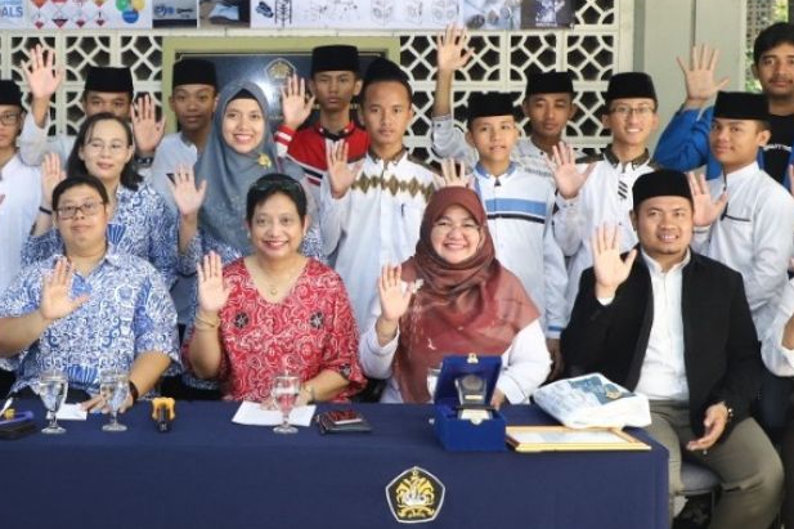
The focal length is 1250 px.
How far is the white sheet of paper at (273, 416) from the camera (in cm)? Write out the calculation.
Opposite edges: (234, 413), (313, 417)
Actual span ≈ 18.3 cm
Apparent span = √((313 - 234)² + (417 - 413)²) = 79 px
Distance = focal length × actual span / apparent span = 1250 × 18.3 / 79 = 289.6 cm
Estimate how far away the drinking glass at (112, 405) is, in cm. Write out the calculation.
Opposite edges: (114, 372), (114, 431)
Actual span ≈ 13.9 cm
Apparent span = 431 - 372 = 59 px
Distance = focal length × actual span / apparent span = 1250 × 13.9 / 59 = 294.5 cm
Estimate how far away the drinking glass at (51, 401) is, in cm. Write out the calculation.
Opposite edges: (52, 371), (52, 434)
Actual span ≈ 14.2 cm
Apparent span = 434 - 371 = 63 px
Distance = focal length × actual span / apparent span = 1250 × 14.2 / 63 = 281.7 cm
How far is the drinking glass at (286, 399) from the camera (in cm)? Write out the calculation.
Opposite edges: (287, 372), (281, 433)
Actual span ≈ 13.6 cm
Apparent span = √((287 - 281)² + (433 - 372)²) = 61 px
Distance = focal length × actual span / apparent span = 1250 × 13.6 / 61 = 278.7 cm
